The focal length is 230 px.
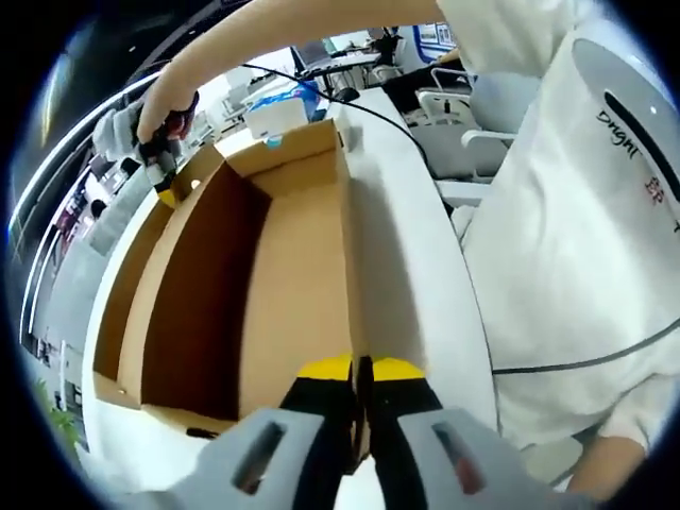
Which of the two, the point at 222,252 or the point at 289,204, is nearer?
the point at 222,252

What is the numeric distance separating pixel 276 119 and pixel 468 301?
1.109 feet

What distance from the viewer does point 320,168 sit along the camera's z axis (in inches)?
10.75

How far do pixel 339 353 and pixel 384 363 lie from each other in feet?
0.245

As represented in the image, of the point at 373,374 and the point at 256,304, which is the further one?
the point at 256,304

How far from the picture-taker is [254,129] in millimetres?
282

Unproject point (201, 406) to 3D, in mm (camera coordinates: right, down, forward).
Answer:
(-130, 124, 122)

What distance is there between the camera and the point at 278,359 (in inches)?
6.63

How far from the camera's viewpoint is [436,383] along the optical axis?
139 millimetres

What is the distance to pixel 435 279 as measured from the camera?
0.186 metres

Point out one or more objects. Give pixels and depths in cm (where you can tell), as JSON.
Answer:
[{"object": "open brown cardboard shoe box", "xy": [298, 266], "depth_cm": 22.4}, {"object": "black cable", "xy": [361, 108]}, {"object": "white table", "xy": [404, 244], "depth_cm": 21.4}, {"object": "white shirt", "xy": [574, 213]}]

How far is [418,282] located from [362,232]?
3.20 inches

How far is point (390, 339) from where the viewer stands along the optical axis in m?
0.167

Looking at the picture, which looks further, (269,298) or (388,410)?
(269,298)

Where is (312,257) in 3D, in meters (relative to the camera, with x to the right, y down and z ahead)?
(-0.044, 0.000, 0.226)

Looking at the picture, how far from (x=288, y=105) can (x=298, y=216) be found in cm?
16.8

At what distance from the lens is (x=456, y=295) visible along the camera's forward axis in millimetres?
173

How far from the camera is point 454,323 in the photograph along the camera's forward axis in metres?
0.161
